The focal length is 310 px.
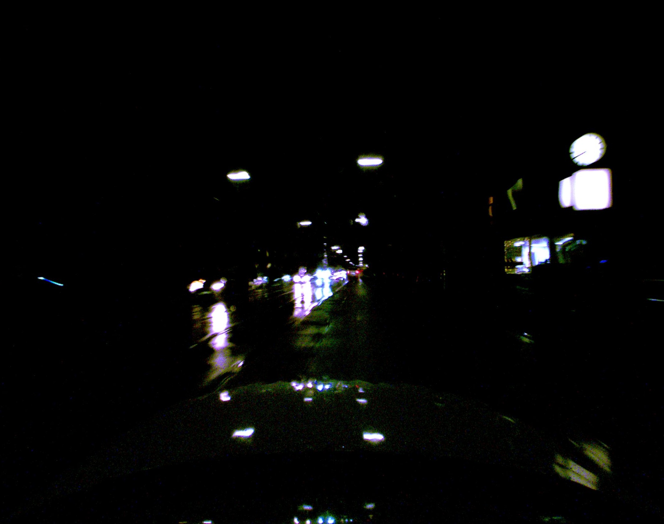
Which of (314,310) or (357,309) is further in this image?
(357,309)

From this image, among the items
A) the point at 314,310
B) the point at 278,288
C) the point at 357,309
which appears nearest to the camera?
the point at 314,310

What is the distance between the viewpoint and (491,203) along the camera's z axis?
26.4 metres

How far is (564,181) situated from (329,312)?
8.30m

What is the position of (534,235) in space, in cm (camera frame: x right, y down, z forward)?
(1238, -158, 1929)

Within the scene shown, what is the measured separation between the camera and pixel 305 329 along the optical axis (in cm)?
796

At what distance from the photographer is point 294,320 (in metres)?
9.14

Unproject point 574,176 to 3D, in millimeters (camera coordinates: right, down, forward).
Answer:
(6796, -2380, 8902)

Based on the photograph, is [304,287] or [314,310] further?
[304,287]

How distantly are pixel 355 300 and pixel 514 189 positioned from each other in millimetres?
15189

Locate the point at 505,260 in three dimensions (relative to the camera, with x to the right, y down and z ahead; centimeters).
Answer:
(1264, -8, 2294)

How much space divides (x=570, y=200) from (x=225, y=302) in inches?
606

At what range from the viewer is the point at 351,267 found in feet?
185

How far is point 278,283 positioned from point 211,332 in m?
31.2

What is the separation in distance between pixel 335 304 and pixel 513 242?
52.8 ft

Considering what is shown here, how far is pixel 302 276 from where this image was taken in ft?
125

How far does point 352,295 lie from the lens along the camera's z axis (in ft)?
61.1

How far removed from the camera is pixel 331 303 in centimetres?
1417

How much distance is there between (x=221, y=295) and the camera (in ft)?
54.7

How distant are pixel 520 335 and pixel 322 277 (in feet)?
159

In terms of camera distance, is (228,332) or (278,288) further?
(278,288)

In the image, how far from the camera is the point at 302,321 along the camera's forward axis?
9055 mm

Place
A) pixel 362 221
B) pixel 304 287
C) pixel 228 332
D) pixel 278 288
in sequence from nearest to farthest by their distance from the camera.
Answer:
pixel 228 332
pixel 304 287
pixel 278 288
pixel 362 221
